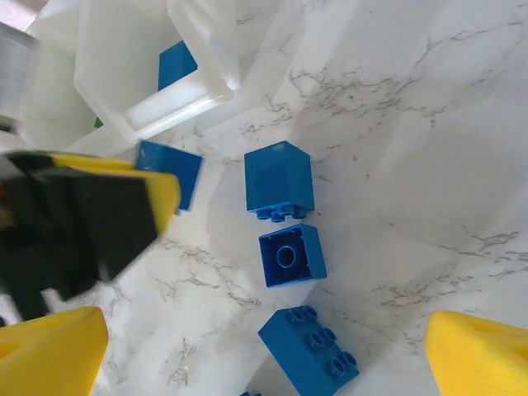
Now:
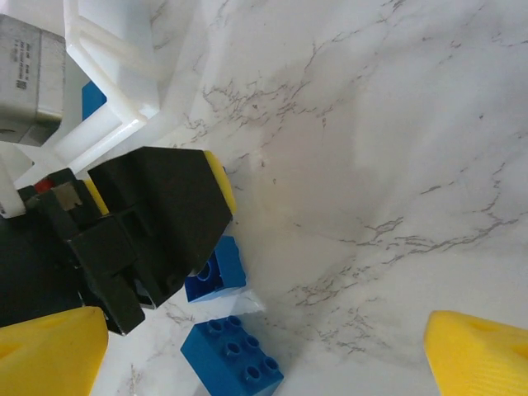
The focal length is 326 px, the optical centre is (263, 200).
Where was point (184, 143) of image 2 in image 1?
[263, 125]
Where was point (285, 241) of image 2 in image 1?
[375, 239]
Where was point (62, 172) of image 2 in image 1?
moved
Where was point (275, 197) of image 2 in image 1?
[367, 193]
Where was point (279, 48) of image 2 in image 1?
[386, 39]
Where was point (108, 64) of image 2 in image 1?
[200, 35]
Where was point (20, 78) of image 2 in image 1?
moved
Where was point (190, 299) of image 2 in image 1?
[268, 284]
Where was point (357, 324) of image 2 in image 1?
hidden
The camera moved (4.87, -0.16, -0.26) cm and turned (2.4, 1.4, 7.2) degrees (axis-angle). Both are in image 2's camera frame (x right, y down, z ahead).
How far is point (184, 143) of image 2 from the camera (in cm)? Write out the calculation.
In image 1: (263, 125)
Lens distortion: small
With the camera's turn undone = (263, 125) rotated by (-2.4, -1.4, -7.2) degrees = (247, 140)
Disparity in x = 247 − 184 = 63 px
Pixels from centre = 247 − 263 = -16 px
Depth = (focal length × move right − pixels from centre × move ahead) / disparity = (326 × 4.87 − (-16) × (-0.26)) / 63 = (1587.62 − 4.16) / 63 = 1583.46 / 63 = 25.1 cm
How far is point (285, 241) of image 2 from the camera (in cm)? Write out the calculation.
In image 1: (375, 239)
Lens distortion: small
With the camera's turn undone = (375, 239) rotated by (-2.4, -1.4, -7.2) degrees = (372, 239)
Disparity in x = 372 − 285 = 87 px
Pixels from centre = 372 − 263 = 109 px
Depth = (focal length × move right − pixels from centre × move ahead) / disparity = (326 × 4.87 − 109 × (-0.26)) / 87 = (1587.62 − (-28.34)) / 87 = 1615.96 / 87 = 18.6 cm
